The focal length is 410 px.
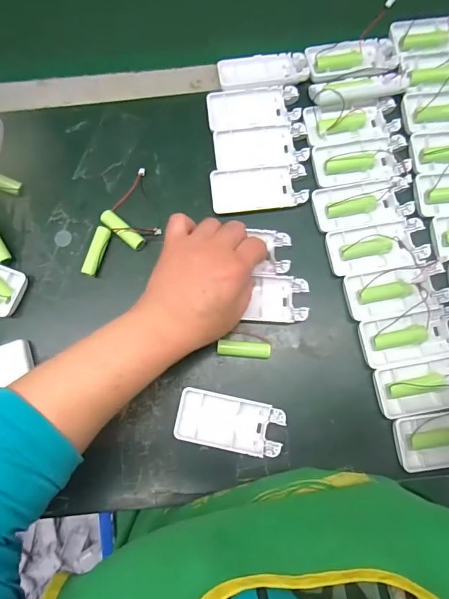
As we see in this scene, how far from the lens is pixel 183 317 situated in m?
0.311

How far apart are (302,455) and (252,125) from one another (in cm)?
33.0

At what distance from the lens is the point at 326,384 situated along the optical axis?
38.0 cm

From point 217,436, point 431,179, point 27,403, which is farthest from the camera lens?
point 431,179

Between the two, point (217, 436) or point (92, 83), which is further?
point (92, 83)

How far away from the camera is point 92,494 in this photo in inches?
14.41

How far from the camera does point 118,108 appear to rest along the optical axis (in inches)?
17.13

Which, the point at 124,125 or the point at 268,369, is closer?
the point at 268,369

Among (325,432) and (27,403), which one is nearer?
(27,403)

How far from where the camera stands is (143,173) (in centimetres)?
41.8

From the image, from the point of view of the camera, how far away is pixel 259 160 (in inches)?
16.37

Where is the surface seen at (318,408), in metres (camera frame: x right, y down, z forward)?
(0.086, 0.101, 0.378)

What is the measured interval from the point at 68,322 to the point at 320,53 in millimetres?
385

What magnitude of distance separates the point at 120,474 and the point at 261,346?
0.565 feet

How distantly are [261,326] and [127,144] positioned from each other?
0.778ft

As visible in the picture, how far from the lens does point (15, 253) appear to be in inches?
15.86

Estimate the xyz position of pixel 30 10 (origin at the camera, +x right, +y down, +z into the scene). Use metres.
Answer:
(-0.239, -0.355, 0.497)

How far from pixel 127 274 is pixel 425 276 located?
11.35 inches

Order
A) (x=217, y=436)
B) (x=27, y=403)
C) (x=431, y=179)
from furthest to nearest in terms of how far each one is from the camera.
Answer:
(x=431, y=179) > (x=217, y=436) > (x=27, y=403)

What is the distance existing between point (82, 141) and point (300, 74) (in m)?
0.239

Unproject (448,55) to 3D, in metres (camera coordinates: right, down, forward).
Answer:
(0.235, -0.256, 0.429)

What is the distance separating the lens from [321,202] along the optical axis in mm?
405

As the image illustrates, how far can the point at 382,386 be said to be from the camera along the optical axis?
14.56 inches
